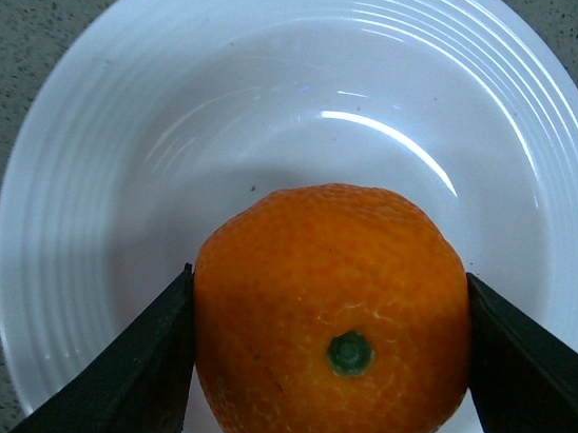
<question>Please tell me the depth of the surface at 189,25 as seen from the camera. Tell me briefly.</question>
<answer>The surface at 189,25 sits about 5.4 inches away.</answer>
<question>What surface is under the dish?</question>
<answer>A speckled grey surface</answer>
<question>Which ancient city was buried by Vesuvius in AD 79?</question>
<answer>Pompeii was buried by the eruption of Vesuvius in AD 79.</answer>
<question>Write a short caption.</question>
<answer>An orange fruit held over a white dish.</answer>
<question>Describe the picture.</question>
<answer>A gripper with dark fingers is around an orange fruit with a green stem end, above a white dish on a speckled grey surface.</answer>
<question>How far from the camera would you say the plate located at 108,164 is? Tell me briefly.</question>
<answer>5.1 inches or so.</answer>
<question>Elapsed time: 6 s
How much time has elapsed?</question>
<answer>6 seconds have elapsed.</answer>
